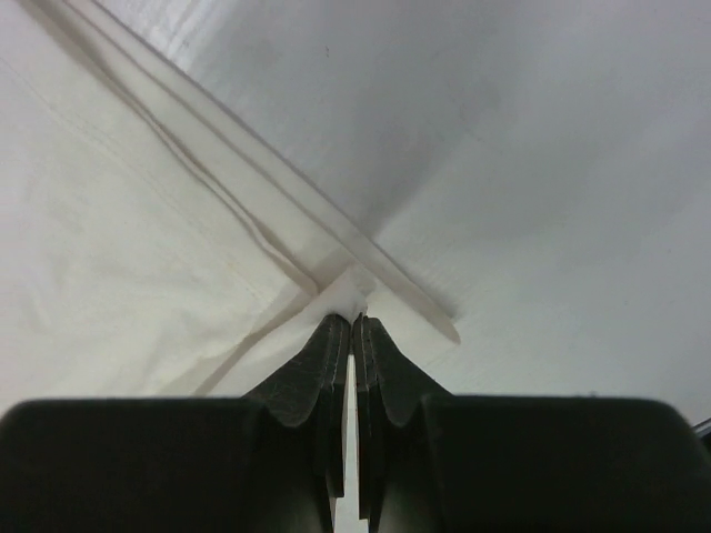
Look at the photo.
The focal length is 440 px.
camera to the point at (238,209) distance pls
Answer: about 15.2 centimeters
The point at (463,311) — depth?
Answer: about 19.0 centimeters
I'd like the distance from the camera to the point at (351,92).
Answer: about 13.5 centimeters
What distance separates the point at (23,342) from the camera?
Answer: about 17.6 centimeters
What's the distance from my viewpoint to the point at (269,329)?
Answer: about 18.4 centimeters
Compute the depth of the point at (574,94) in camera coordinates.
Answer: about 14.2 centimeters
How far off is the point at (197,181) from whoever took this picture?
Answer: about 14.6 centimeters
